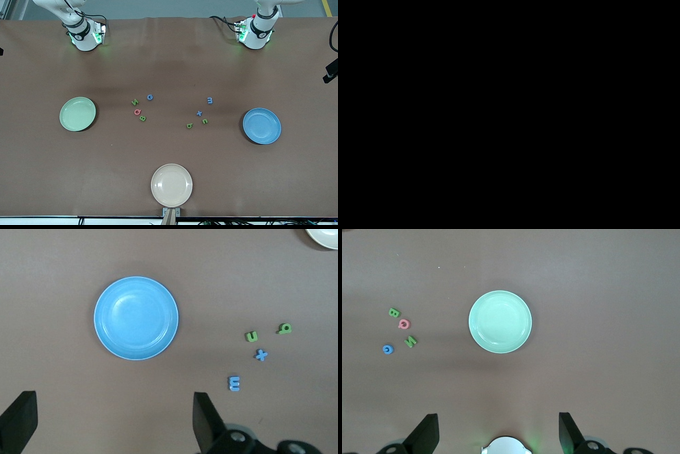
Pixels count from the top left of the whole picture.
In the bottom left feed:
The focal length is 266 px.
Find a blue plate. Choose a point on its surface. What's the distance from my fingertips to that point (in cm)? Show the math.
Where the fingertips would meet: pixel (115, 407), depth ≈ 16.4 cm
Blue plate: pixel (136, 318), depth ≈ 64.8 cm
Ahead = object depth - fingertip depth = 64.8 - 16.4 = 48.4 cm
Right of the fingertips ≈ 2.3 cm
Down from the fingertips ≈ -3.5 cm
Straight-line distance = √(ahead² + right² + down²) = √(48.4² + 2.3² + (-3.5)²) = 48.6 cm
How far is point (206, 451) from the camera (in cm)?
9.3
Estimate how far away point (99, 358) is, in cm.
65.6
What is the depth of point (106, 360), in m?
0.657
